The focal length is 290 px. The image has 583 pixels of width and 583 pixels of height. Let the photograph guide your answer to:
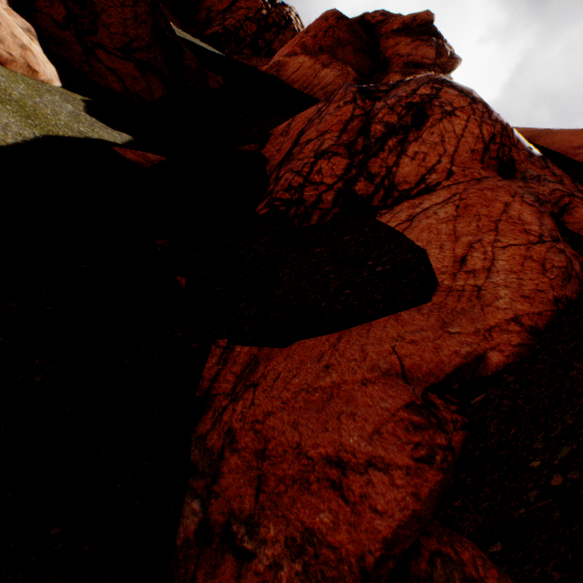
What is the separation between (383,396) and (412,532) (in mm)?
1153

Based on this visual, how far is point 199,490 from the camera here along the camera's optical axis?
3.01 m

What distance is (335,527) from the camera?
99.8 inches

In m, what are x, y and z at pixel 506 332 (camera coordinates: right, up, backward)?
(2.63, -0.51, -3.57)

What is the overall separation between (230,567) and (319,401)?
1653 mm

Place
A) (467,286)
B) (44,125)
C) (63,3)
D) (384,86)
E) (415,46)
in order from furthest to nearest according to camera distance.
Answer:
1. (415,46)
2. (63,3)
3. (384,86)
4. (44,125)
5. (467,286)

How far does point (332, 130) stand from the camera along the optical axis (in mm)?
6121

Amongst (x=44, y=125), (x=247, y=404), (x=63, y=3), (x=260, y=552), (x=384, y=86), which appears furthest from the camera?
(x=63, y=3)

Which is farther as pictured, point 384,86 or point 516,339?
point 384,86

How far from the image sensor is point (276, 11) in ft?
107

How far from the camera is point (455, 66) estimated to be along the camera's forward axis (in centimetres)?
1783

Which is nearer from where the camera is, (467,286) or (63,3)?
(467,286)

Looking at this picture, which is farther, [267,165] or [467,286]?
[267,165]

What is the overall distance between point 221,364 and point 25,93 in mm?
7134

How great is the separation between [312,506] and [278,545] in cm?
44

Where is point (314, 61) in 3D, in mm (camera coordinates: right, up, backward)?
(1438, 14240, -18047)

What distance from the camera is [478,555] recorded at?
260cm

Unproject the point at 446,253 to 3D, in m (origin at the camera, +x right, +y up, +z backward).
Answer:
(2.40, 0.58, -4.50)

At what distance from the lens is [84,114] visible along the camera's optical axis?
697cm

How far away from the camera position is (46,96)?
254 inches

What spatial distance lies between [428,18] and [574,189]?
62.9 feet

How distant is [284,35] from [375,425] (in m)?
43.2

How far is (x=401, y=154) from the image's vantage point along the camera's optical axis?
225 inches
